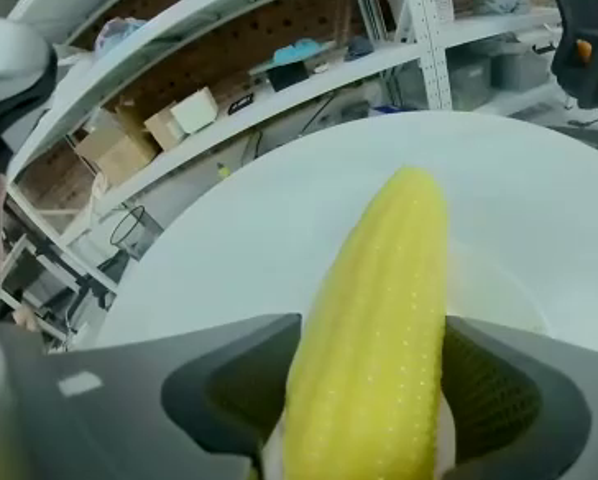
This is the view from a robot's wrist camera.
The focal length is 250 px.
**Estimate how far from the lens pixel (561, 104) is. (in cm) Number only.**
78

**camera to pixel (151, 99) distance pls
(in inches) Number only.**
50

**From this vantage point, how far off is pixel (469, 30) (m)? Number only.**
0.58

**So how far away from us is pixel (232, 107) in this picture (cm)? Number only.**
91

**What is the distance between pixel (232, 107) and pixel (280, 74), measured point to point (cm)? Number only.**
24

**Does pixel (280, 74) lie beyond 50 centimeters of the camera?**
Yes

